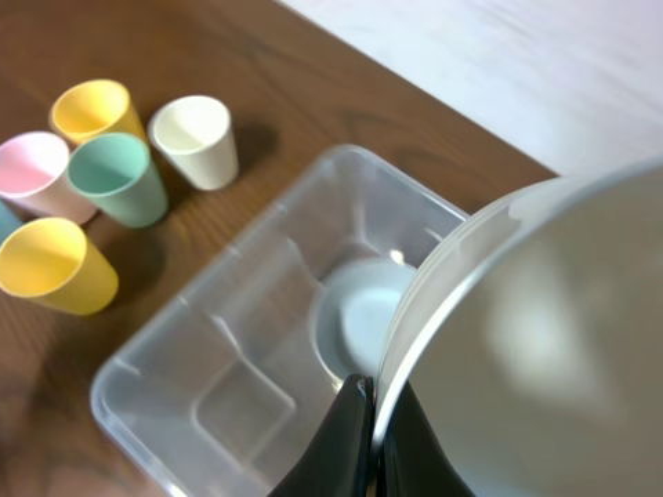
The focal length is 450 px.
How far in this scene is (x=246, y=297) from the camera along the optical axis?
1.249 feet

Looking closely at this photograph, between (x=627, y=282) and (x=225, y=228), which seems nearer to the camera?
(x=627, y=282)

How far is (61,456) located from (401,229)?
0.366m

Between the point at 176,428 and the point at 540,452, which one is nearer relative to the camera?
the point at 540,452

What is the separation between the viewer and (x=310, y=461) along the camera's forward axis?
0.063 metres

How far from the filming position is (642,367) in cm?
12.6

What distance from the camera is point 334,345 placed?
16.79 inches

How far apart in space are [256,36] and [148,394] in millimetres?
522

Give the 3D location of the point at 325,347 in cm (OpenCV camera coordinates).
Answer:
(-0.5, 9.3, 42.4)

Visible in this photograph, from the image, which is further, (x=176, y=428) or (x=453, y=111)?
(x=453, y=111)

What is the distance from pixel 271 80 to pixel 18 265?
1.203 ft

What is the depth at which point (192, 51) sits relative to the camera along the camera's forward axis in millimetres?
651

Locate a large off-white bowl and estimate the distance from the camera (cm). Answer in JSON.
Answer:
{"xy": [597, 318], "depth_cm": 12.3}

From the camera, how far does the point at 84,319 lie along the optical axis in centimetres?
47.9

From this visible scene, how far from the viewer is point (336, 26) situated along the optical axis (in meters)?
0.646

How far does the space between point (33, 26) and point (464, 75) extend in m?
0.633

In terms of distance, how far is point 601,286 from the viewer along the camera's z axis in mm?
119

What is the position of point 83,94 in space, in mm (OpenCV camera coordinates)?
(-273, -171, 519)
